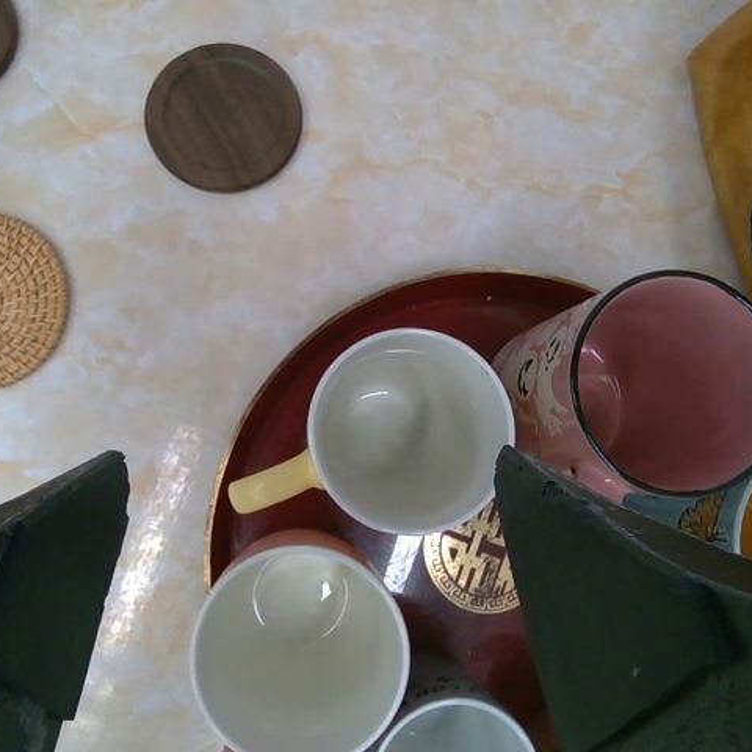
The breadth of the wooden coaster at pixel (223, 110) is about 8.9cm.
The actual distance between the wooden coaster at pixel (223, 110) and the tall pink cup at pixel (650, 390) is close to 28.1cm.
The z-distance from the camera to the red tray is 33.3cm.
